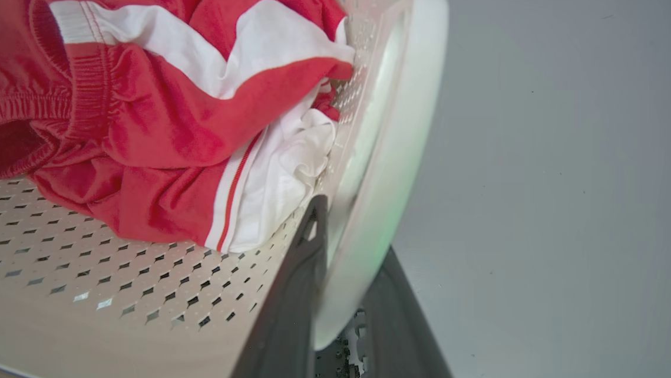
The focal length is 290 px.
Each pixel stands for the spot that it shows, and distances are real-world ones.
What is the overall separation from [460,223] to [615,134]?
26.6 centimetres

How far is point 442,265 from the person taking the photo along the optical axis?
1.270 feet

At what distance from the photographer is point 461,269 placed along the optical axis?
38.7 centimetres

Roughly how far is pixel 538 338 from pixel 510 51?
15.47 inches

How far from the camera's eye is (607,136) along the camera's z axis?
40.6 centimetres

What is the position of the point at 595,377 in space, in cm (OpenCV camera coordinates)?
(36.8, 26.7, 39.6)

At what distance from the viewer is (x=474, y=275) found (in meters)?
0.387

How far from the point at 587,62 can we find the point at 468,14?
0.182 meters

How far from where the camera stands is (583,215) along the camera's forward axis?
1.360 ft

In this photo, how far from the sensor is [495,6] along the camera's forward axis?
1.260ft

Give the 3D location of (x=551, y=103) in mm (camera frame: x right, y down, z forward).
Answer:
(302, -120, 401)

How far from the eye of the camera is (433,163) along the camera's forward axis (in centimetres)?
40.2

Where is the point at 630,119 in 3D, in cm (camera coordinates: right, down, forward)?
(42.3, -10.0, 40.2)

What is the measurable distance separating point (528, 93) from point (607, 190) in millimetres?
185

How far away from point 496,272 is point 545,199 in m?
0.131

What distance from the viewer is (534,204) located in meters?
0.409

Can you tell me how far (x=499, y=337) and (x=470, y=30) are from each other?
16.29 inches

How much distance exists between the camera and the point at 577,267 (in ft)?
1.318
